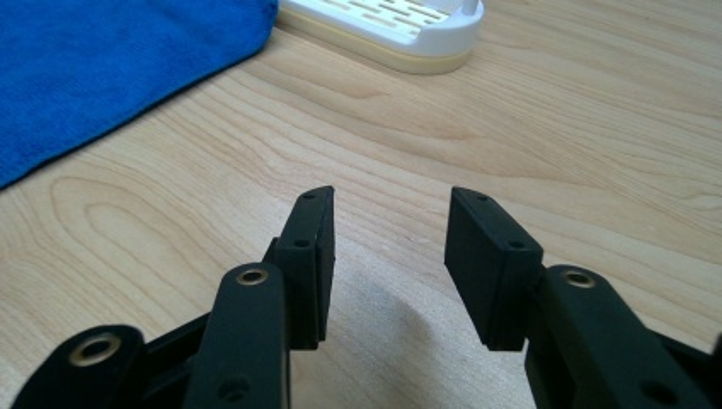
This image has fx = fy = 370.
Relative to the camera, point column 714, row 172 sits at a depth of seventeen centimetres.
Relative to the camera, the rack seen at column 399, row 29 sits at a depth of twenty-one centimetres.
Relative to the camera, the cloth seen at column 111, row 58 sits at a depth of nineteen centimetres.
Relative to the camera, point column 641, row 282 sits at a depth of fourteen centimetres.
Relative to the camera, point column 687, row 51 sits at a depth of twenty-four centimetres.
